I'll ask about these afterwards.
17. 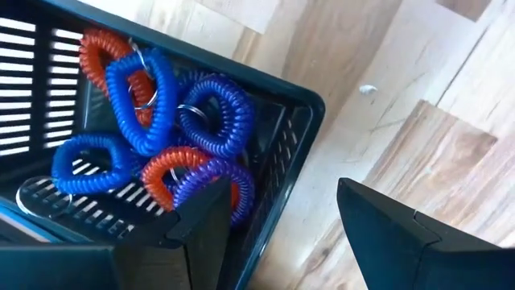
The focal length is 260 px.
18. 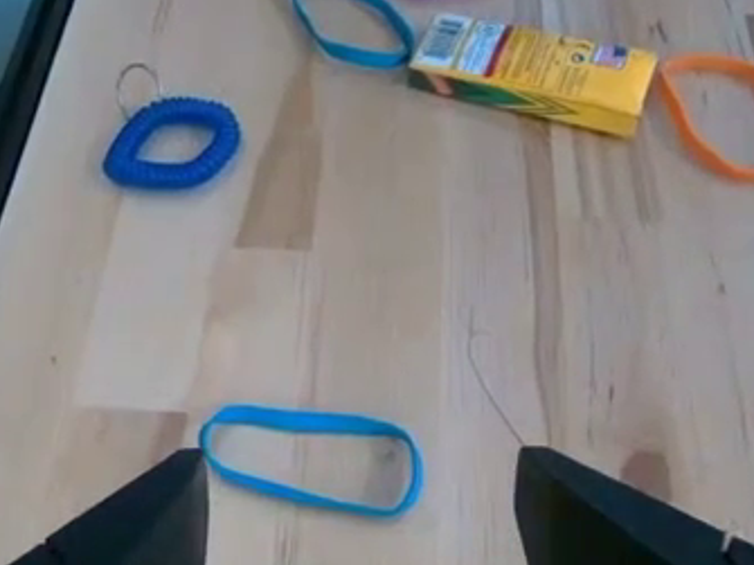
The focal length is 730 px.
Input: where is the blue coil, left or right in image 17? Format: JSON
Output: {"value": "left"}
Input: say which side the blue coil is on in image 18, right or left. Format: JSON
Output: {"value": "left"}
